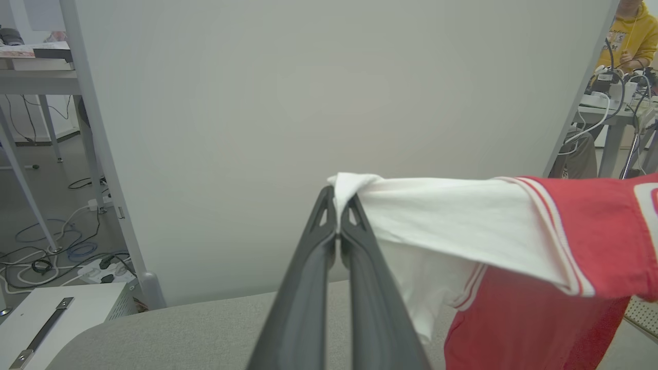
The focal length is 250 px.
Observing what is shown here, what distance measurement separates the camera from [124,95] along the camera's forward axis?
488 mm

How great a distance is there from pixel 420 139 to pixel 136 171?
67.3 centimetres

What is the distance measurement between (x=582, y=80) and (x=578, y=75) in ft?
0.084

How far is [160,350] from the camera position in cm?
39.2

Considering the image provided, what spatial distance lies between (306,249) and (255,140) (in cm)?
52.8

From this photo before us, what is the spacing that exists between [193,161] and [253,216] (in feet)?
0.641

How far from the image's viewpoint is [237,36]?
47.8cm

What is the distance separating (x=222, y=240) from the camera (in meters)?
0.665

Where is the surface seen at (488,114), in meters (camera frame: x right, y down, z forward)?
(0.413, -0.159, 0.639)

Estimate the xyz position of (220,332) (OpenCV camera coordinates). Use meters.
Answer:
(-0.188, 0.272, 0.430)

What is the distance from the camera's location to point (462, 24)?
0.535 meters

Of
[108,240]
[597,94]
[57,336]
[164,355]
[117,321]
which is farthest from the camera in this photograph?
[108,240]

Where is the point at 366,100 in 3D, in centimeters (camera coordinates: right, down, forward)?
(8.7, -17.2, 57.1)

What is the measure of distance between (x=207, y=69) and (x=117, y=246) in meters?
1.084

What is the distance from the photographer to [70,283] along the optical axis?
88.6 cm

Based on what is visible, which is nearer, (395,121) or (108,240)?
(395,121)

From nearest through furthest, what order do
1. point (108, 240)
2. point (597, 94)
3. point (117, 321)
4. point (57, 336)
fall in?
1. point (117, 321)
2. point (57, 336)
3. point (597, 94)
4. point (108, 240)

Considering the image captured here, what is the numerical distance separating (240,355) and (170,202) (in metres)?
0.387

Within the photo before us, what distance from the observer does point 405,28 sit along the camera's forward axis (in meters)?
0.520

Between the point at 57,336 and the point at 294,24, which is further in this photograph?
the point at 57,336

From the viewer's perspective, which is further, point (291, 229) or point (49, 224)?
point (49, 224)

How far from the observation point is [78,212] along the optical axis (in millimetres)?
1318

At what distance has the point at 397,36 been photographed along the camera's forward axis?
20.64 inches
